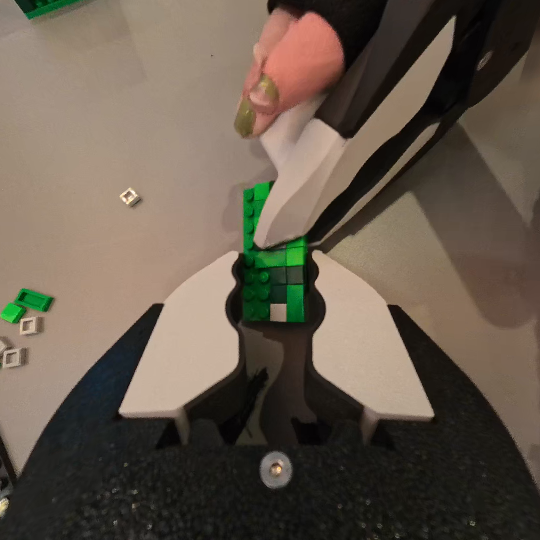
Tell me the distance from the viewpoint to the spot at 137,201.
15.9cm
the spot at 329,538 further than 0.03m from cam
yes
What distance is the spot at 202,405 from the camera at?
6.5cm
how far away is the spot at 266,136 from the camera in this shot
11.1cm
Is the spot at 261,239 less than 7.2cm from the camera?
no
